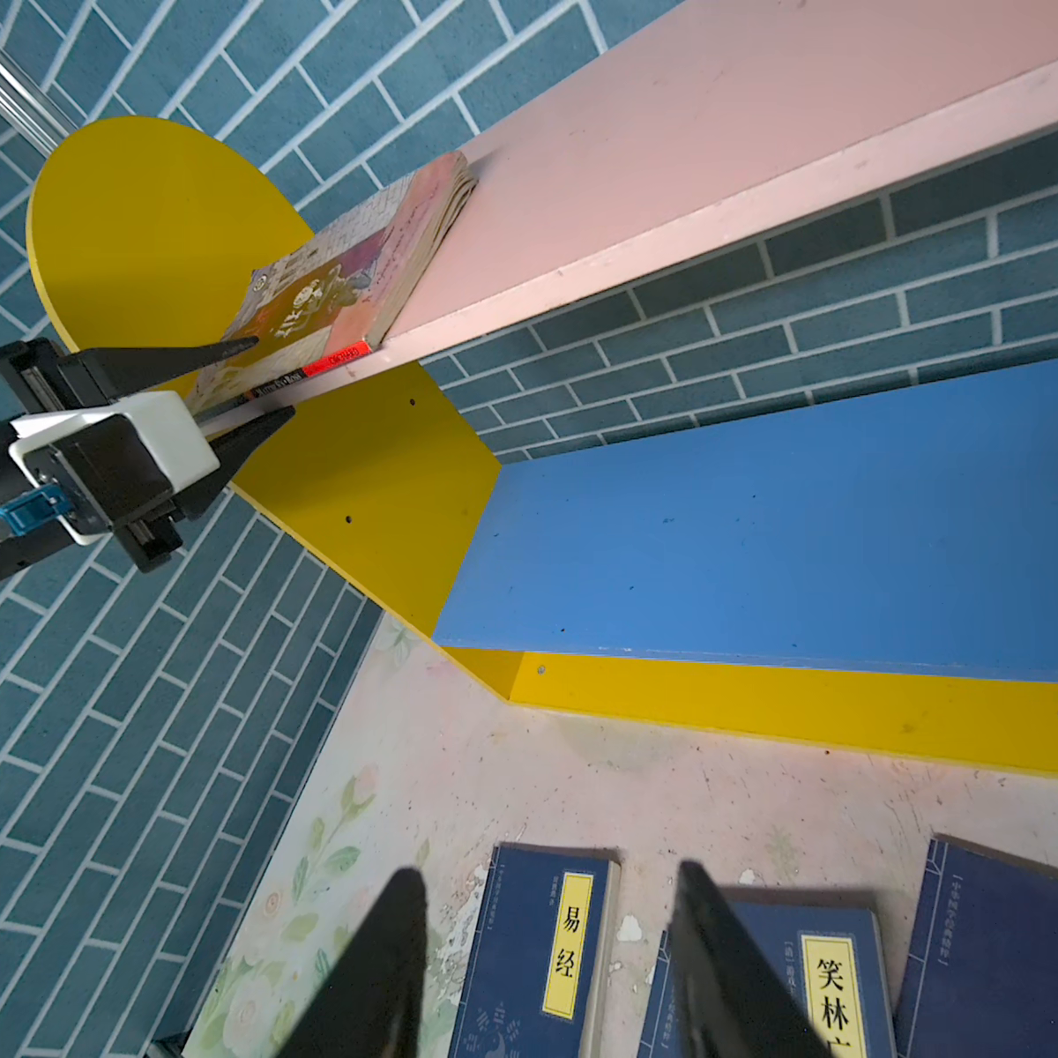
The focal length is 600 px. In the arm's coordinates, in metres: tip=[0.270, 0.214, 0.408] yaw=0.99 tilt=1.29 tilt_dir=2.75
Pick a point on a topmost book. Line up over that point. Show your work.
Topmost book: pixel (320, 310)
Spot straight below the gripper: below the picture
Offset right in the picture ≈ -0.119 m
Offset up in the picture ≈ 0.270 m
Picture right, in the arm's axes = (cos(yaw), sin(yaw)) = (cos(0.99), sin(0.99)) = (0.549, 0.836)
Picture up, in the arm's axes = (-sin(yaw), cos(yaw)) = (-0.836, 0.549)
Move = offset right × picture right + offset up × picture up = -0.119 × (0.549, 0.836) + 0.270 × (-0.836, 0.549) = (-0.291, 0.049) m
Target = tip + move = (0.270, 0.214) + (-0.291, 0.049) = (-0.021, 0.263) m
Distance to move = √((-0.291)² + 0.049²) = 0.295 m
Lined up to begin with (within 0.02 m)? 0.295 ≥ 0.02, so no
